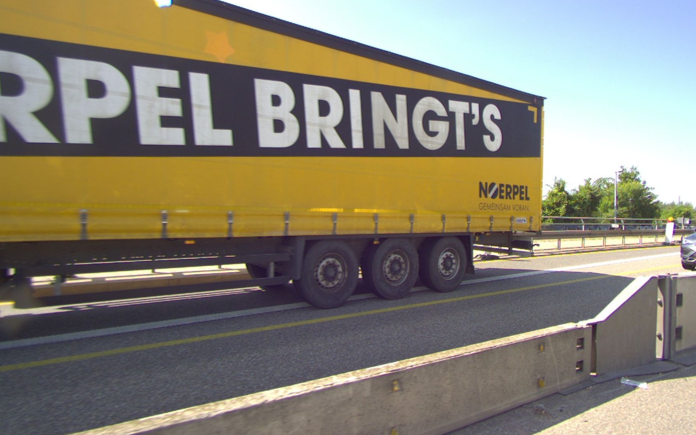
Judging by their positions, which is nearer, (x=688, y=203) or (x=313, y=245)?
(x=313, y=245)

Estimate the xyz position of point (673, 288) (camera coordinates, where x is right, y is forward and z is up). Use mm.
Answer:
(3521, 4326, -734)

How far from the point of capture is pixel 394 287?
7601 mm

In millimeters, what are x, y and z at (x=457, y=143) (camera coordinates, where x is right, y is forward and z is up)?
(2103, 7752, 1359)

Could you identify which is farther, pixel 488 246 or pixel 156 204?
pixel 488 246

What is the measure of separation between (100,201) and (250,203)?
5.52 feet

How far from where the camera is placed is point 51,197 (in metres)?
4.31

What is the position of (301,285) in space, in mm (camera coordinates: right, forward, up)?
(-871, 7714, -1233)

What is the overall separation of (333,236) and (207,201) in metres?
2.21

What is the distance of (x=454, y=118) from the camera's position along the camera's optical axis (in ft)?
25.0

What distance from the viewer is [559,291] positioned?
764cm

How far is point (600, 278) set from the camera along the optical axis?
940 cm

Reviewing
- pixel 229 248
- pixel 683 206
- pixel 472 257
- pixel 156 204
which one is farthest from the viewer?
pixel 683 206

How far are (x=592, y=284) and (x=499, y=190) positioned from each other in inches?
108

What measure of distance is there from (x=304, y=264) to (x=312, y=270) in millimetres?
203

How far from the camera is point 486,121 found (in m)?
8.17

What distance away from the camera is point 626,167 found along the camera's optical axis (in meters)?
32.9

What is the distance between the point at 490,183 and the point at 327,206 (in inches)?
153

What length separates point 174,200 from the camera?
4933mm

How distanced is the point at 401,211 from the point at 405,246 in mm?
2334

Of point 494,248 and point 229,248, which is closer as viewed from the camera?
point 229,248

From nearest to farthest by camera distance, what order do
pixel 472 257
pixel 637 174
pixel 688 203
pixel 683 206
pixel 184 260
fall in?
pixel 184 260
pixel 472 257
pixel 637 174
pixel 683 206
pixel 688 203

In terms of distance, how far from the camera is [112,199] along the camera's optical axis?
4.60 metres
